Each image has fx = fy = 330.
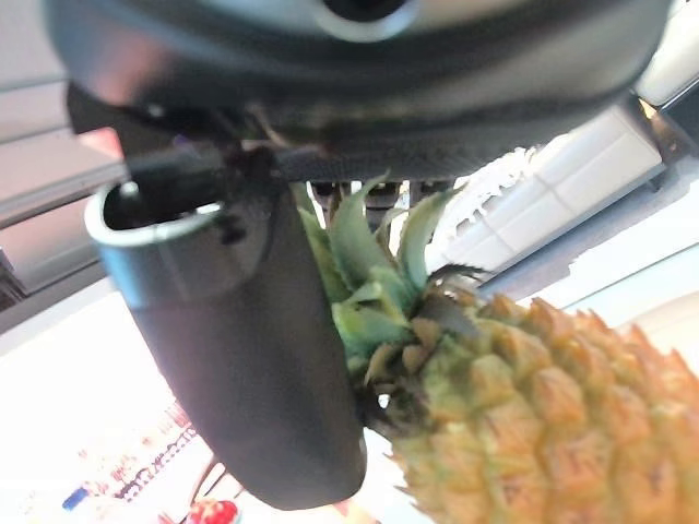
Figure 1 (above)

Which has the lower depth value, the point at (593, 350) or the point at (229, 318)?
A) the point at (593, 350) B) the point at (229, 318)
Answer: B
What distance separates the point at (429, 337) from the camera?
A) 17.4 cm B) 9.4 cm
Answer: B
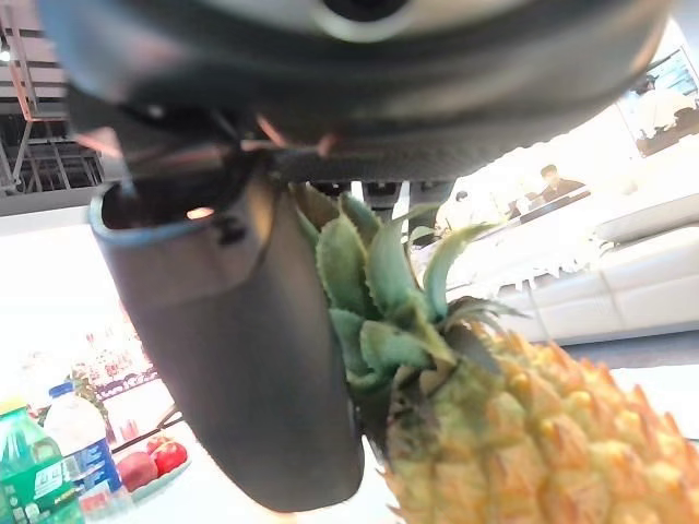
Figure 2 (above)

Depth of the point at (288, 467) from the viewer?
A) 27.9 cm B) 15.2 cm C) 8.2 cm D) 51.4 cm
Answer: C
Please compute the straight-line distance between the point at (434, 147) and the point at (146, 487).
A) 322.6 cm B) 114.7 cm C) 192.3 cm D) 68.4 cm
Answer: D
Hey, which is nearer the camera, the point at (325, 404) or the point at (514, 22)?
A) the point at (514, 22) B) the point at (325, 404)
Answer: A
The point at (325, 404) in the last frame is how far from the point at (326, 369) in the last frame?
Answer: 0.9 cm
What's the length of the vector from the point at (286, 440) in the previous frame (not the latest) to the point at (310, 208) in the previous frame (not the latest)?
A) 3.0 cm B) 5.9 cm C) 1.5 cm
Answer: B
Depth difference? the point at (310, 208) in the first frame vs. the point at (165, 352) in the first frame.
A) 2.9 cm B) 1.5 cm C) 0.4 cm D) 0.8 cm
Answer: A
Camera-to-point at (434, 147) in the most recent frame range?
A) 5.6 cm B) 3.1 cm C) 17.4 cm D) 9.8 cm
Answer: A
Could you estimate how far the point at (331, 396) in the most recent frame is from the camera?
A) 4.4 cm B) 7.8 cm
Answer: B
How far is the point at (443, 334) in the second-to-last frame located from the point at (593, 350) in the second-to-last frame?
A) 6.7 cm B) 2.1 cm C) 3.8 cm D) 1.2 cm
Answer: C
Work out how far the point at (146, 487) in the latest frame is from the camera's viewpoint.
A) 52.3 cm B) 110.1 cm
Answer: A
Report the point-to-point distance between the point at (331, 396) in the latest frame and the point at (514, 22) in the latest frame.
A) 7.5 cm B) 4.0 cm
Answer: A
